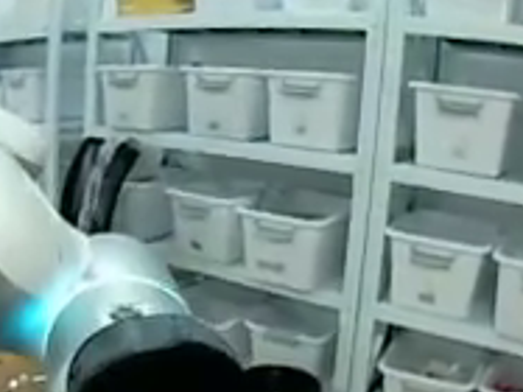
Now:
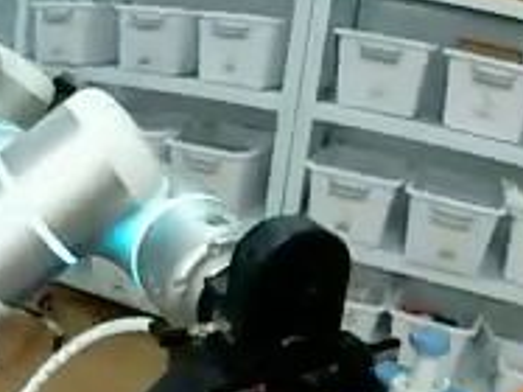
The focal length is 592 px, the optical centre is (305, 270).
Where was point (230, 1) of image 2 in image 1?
[301, 58]
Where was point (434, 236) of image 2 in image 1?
out of view
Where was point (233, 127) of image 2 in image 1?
[309, 193]
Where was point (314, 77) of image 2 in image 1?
[390, 135]
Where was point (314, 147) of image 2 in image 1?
[395, 212]
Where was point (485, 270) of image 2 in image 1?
out of view
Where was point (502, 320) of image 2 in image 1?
out of view
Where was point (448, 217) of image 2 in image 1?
out of view
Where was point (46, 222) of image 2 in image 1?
out of view
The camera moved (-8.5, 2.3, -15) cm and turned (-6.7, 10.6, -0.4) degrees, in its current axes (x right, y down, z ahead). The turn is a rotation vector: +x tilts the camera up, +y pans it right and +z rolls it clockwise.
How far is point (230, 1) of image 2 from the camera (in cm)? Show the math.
Match in image 1: (301, 58)
Lens distortion: too large to triangulate
Depth ≈ 213.0 cm
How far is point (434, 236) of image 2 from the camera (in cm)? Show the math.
Match in image 1: out of view, so can't triangulate
Depth ≈ 173.4 cm
